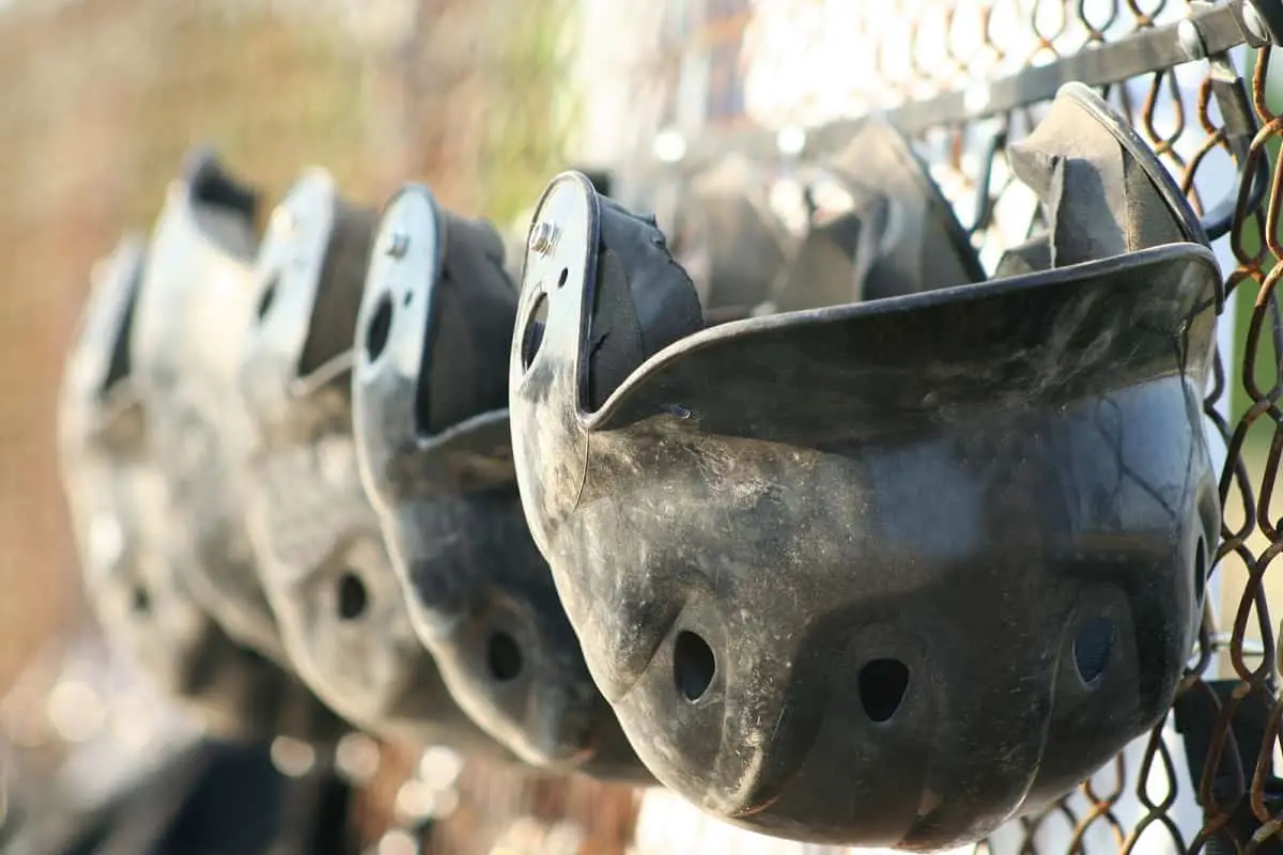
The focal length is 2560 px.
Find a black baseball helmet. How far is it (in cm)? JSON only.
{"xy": [884, 500], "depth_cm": 77.7}
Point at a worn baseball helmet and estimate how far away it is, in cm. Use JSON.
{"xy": [466, 488], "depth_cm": 98.7}
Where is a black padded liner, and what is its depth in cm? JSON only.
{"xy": [467, 329], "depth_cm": 99.3}
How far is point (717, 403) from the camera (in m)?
0.78
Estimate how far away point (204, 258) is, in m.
1.28
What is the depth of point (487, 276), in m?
1.01
